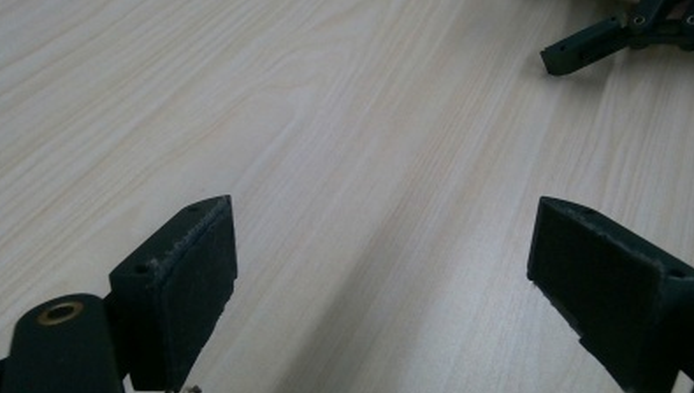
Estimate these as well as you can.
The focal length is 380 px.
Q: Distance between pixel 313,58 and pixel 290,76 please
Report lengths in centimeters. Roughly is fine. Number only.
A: 2
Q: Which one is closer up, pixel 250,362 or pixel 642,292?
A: pixel 642,292
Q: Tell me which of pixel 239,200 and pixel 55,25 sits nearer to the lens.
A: pixel 239,200
